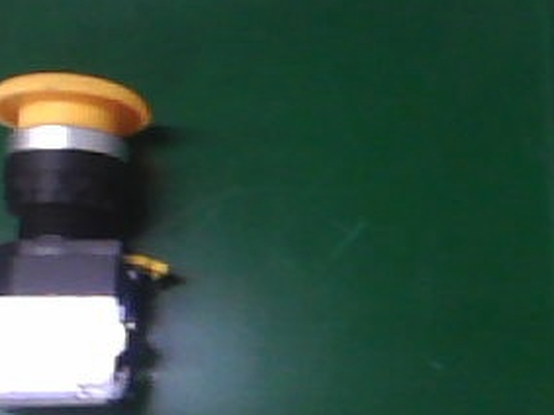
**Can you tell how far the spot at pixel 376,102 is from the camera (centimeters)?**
About 26.3 centimeters.

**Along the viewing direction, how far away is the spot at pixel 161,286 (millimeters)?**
About 249 millimeters.

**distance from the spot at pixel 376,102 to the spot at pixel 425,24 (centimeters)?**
About 2.7 centimeters.

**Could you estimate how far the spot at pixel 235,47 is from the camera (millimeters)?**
About 268 millimeters.

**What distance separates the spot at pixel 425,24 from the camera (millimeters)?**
About 270 millimeters.

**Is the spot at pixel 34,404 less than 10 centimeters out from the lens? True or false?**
False.

